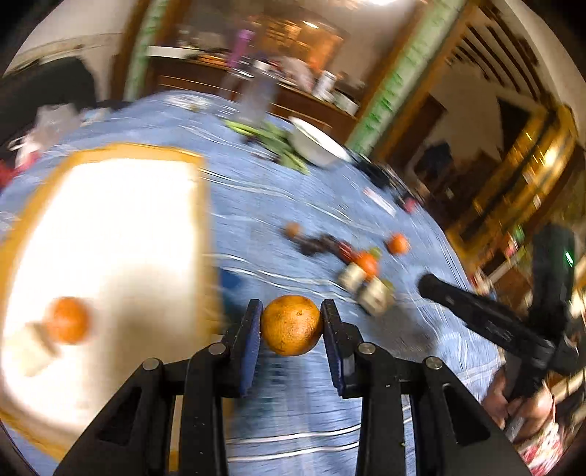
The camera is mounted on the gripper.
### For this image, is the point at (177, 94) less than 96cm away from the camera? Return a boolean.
true

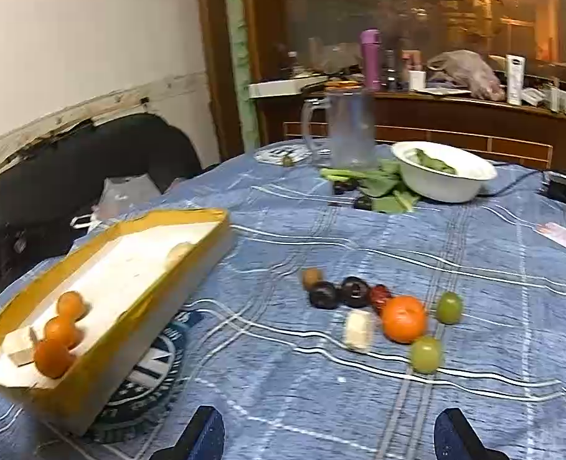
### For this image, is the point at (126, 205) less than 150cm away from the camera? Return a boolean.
true

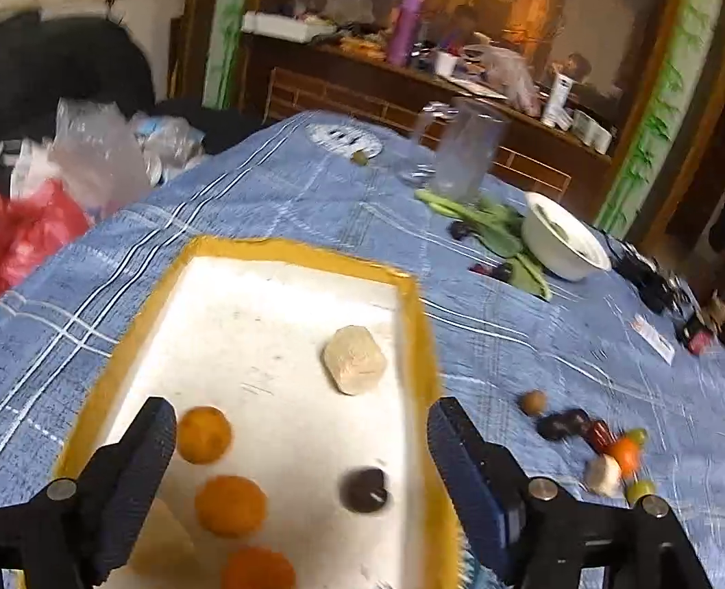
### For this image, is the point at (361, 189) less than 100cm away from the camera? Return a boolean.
true

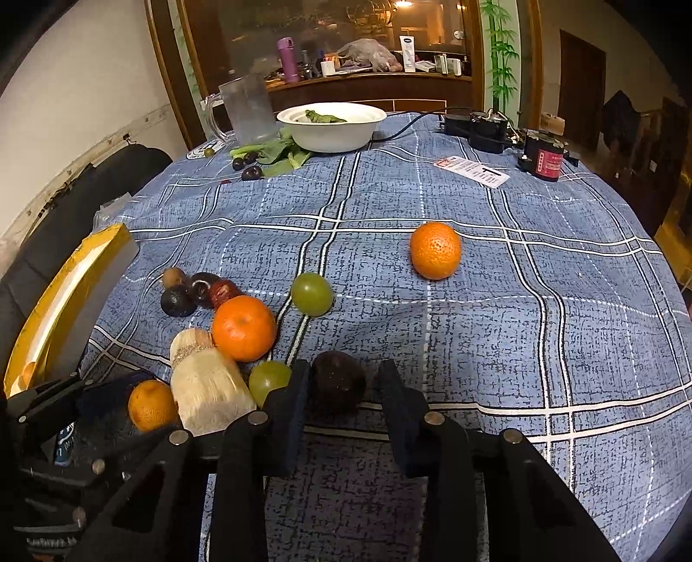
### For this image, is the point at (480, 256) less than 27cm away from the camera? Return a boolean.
true

